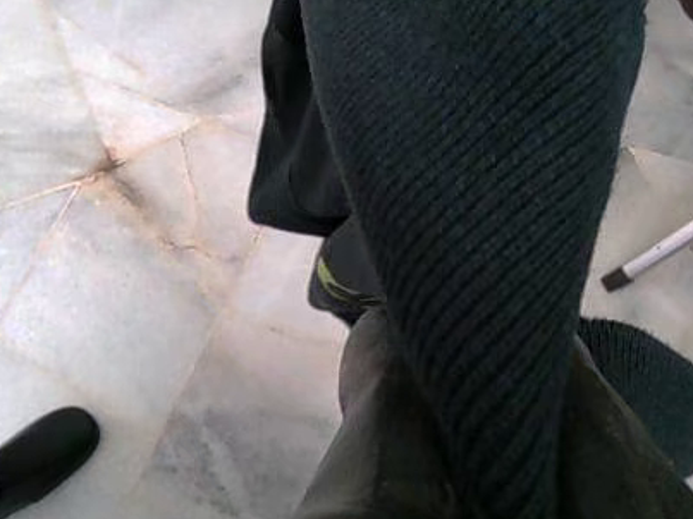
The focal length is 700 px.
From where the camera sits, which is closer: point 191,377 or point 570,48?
point 570,48

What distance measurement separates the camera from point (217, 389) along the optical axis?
2.579 feet

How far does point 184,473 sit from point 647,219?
0.69 meters

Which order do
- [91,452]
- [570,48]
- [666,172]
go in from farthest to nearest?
[666,172] > [91,452] > [570,48]

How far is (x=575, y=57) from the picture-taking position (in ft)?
0.20

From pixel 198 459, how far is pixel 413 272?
2.423 feet

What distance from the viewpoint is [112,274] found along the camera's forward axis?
2.749 feet

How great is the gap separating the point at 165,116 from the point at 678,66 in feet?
2.62

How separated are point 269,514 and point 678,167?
0.75m

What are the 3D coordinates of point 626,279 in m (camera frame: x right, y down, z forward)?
(0.366, 0.026, 0.880)

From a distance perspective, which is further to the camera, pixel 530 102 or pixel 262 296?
pixel 262 296

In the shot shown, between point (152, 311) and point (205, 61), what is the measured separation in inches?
15.21

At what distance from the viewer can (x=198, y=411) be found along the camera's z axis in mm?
772

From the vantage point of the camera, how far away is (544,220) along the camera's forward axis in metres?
0.06

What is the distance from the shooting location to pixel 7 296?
2.668 ft

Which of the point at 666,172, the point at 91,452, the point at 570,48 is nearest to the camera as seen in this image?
the point at 570,48

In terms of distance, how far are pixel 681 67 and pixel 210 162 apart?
76.2cm

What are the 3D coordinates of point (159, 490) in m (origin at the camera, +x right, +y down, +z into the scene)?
(-0.197, 0.244, 0.729)

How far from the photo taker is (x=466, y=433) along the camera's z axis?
0.06 m

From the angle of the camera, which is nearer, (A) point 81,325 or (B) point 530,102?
(B) point 530,102

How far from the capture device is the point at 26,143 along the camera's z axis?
0.91 m

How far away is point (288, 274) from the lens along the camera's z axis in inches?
33.94

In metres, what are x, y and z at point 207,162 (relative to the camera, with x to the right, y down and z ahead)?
(-0.183, -0.127, 0.926)
